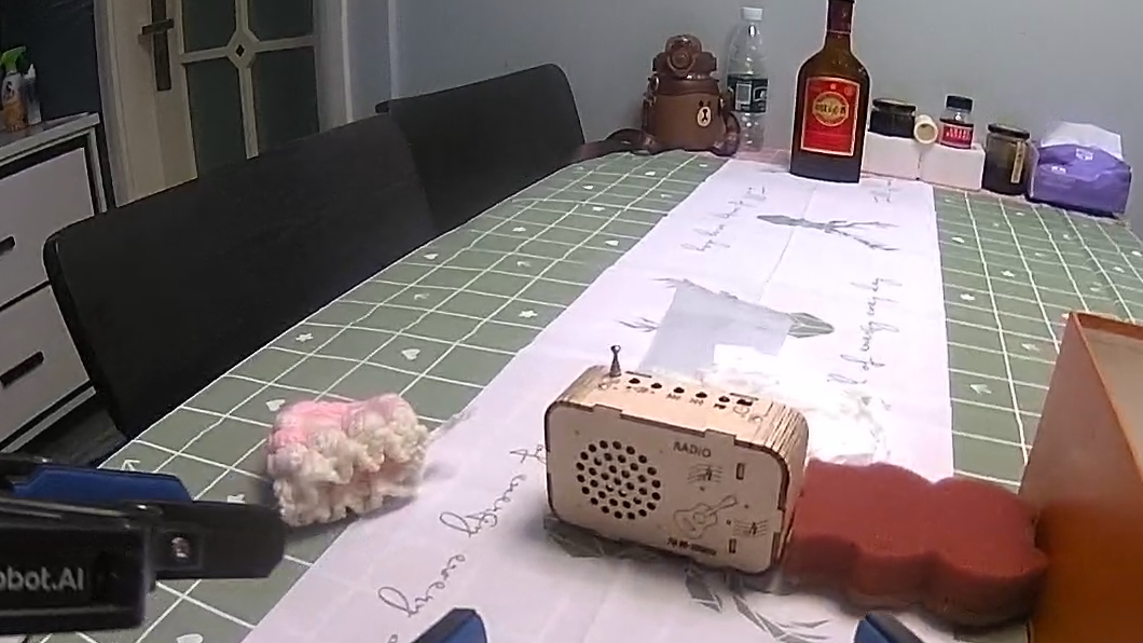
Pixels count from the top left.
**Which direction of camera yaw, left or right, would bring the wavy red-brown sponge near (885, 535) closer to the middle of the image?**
right

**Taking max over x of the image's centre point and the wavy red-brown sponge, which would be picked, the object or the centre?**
the object

